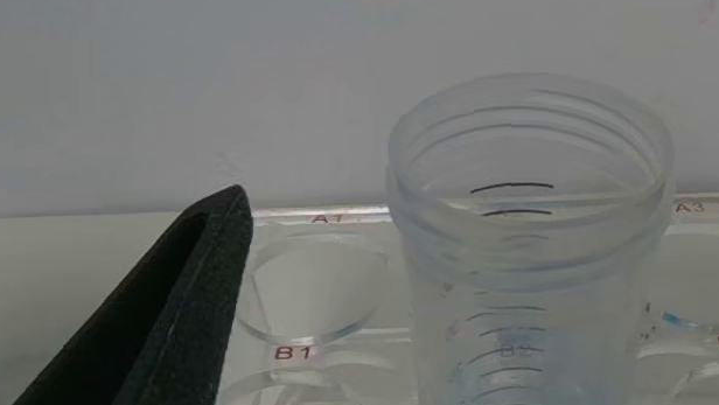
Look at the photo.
### Give the depth of pixel x=549, y=181 relative to the camera.
269 mm

### So how far away from us is pixel x=98, y=48 in this picture?
264 mm

### What depth would a depth sensor at the camera report for pixel x=93, y=89?
274 mm

### How long would a straight line from pixel x=432, y=22 to pixel x=270, y=64 be?
56 mm

